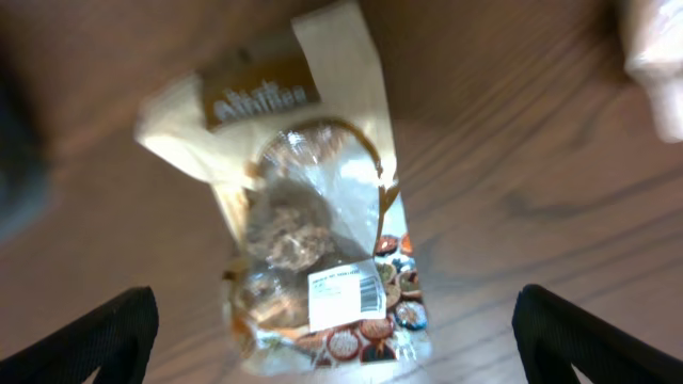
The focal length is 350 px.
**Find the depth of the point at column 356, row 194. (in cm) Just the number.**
22

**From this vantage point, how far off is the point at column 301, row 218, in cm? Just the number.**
21

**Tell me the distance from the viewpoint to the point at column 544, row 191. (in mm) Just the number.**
216

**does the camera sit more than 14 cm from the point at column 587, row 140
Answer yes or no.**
Yes

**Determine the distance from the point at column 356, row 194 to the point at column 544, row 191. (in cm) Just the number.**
12

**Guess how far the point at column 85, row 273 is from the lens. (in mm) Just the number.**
262

